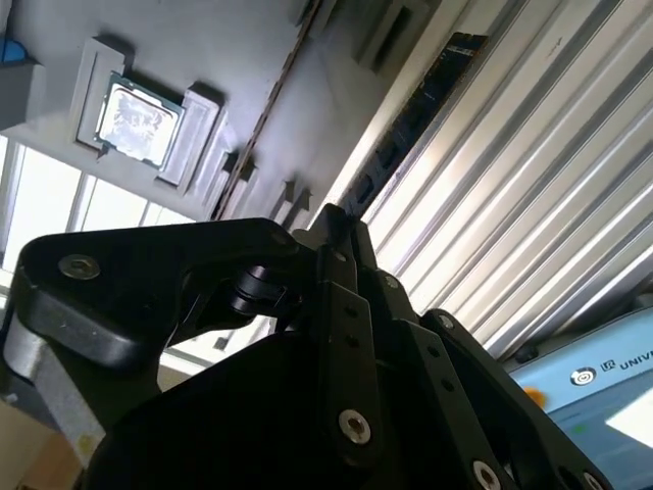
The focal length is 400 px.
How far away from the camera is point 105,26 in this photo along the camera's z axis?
0.19 m

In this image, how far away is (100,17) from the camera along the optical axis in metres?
0.19

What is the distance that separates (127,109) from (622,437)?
425 millimetres

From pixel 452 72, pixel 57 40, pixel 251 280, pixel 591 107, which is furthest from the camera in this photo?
pixel 591 107

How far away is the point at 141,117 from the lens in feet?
0.65

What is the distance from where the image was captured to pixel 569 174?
241mm

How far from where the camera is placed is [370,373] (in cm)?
7.5

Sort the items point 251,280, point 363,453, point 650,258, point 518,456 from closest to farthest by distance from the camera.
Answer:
point 363,453, point 518,456, point 251,280, point 650,258

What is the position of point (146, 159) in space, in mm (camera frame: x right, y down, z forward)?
(-94, -44, 211)

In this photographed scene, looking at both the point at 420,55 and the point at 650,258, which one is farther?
the point at 650,258

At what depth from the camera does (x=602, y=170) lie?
0.24 m

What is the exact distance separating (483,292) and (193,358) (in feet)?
0.73

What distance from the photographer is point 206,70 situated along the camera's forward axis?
0.652ft

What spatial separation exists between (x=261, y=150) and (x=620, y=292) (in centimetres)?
27.1

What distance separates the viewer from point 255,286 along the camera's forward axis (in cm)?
10.6

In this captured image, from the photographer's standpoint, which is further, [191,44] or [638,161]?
[638,161]

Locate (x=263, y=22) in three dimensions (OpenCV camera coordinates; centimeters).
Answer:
(-2.9, -10.4, 18.8)

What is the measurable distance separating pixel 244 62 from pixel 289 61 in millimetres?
22

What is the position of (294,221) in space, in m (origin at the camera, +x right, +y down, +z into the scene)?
(-0.017, -0.013, 0.224)

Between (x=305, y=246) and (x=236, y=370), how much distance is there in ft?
0.16

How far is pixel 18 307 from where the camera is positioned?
0.217 feet

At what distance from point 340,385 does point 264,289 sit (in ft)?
0.15
